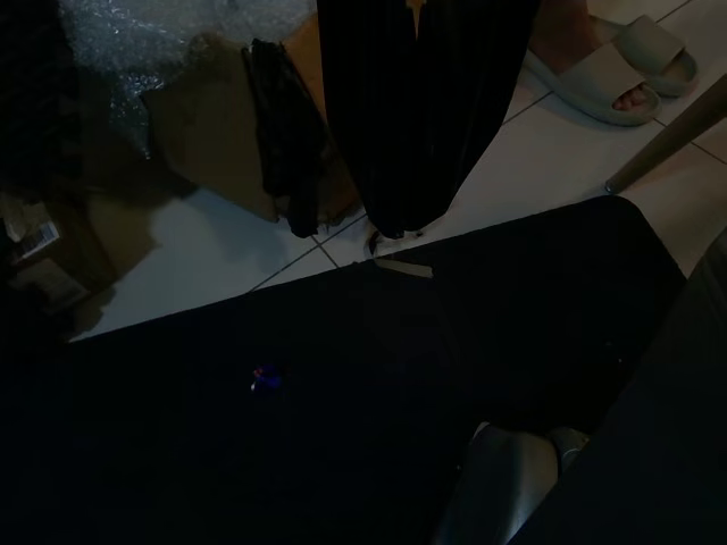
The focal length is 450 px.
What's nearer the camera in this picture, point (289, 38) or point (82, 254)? point (289, 38)
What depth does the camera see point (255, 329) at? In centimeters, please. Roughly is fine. 70 centimeters
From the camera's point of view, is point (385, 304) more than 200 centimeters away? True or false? false
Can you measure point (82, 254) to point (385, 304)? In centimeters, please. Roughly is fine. 47 centimeters
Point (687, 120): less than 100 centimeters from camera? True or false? true
